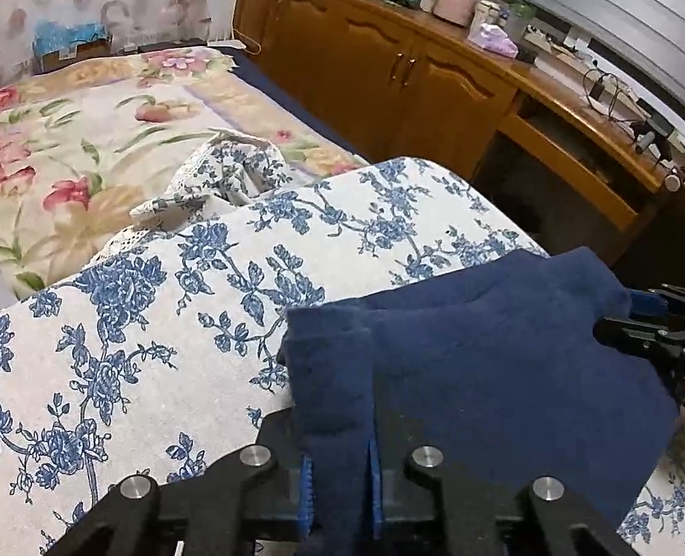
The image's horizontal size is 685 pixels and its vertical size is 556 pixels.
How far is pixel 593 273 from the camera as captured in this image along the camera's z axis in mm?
227

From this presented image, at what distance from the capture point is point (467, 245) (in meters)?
0.265

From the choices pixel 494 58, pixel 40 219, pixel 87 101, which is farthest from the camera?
pixel 494 58

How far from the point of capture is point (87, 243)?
46.4 centimetres

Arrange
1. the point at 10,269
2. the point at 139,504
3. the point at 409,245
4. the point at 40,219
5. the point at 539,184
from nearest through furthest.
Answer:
the point at 139,504
the point at 409,245
the point at 10,269
the point at 40,219
the point at 539,184

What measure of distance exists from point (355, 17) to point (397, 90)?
1.074 ft

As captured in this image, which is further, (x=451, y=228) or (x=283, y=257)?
(x=451, y=228)

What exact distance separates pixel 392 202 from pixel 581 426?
186 millimetres

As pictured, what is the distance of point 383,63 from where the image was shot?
1193 millimetres

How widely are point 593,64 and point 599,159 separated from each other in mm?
500

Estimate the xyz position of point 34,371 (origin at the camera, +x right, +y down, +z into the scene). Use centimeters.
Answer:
(-13.6, 4.0, 13.0)

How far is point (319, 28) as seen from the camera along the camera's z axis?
51.53 inches

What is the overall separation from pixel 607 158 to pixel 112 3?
1.893 meters

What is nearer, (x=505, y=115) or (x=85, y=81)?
(x=85, y=81)

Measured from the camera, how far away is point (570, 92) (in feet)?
3.528

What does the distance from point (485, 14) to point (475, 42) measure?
0.225m

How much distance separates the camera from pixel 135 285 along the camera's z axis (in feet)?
0.568

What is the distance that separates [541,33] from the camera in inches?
45.06

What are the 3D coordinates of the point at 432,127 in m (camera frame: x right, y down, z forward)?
(0.289, -0.482, 1.177)

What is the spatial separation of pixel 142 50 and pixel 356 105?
0.943m

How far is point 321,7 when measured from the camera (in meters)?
1.254

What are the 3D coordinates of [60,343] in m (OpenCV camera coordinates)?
(-0.127, 0.029, 0.143)

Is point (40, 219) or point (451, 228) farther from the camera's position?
point (40, 219)
